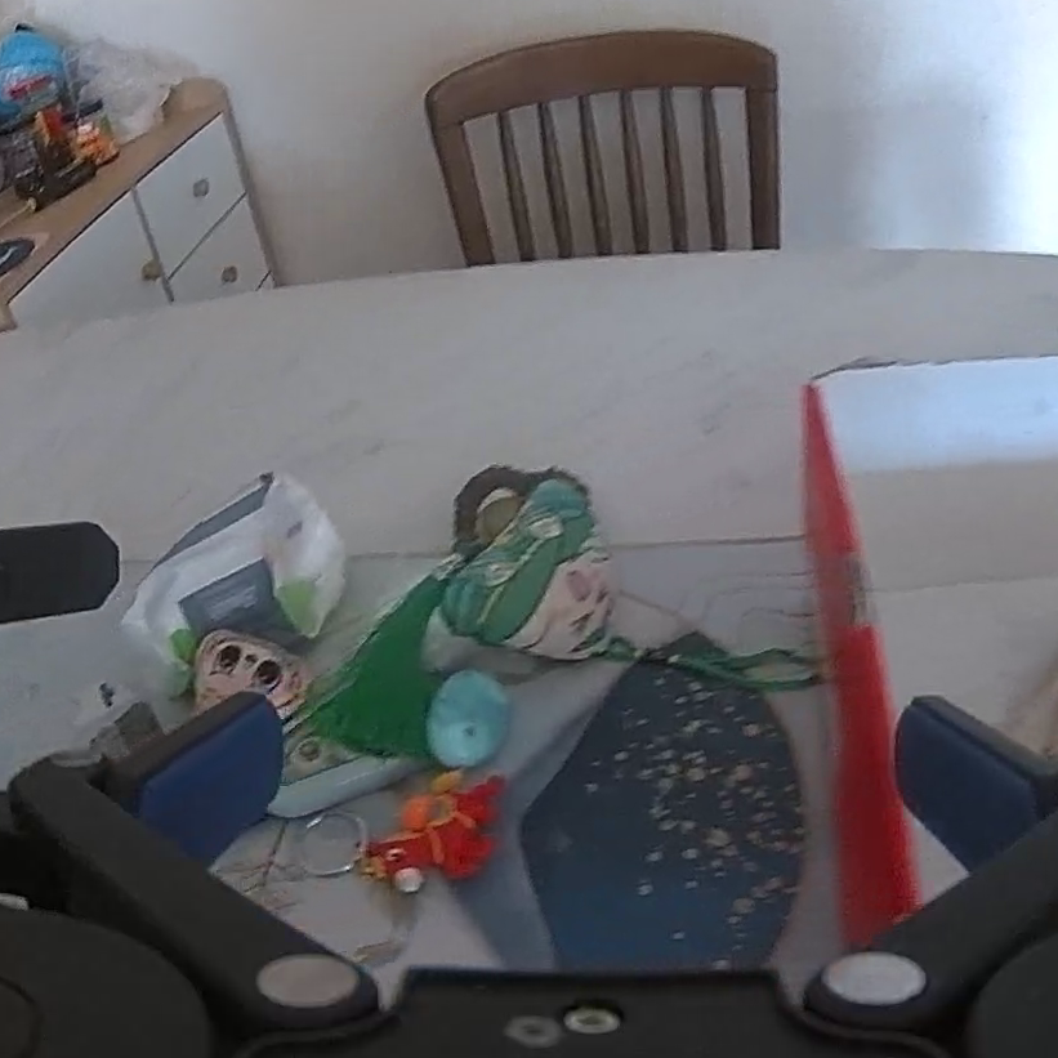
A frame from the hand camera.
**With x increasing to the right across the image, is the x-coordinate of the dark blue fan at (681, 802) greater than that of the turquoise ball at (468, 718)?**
yes

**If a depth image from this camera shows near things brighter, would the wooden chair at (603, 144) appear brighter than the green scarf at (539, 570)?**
no

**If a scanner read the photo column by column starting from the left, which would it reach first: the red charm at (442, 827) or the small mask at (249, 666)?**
the small mask

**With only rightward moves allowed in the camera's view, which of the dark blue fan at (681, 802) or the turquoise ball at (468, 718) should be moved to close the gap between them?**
the turquoise ball

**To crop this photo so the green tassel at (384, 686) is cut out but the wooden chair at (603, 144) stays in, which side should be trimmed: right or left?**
left

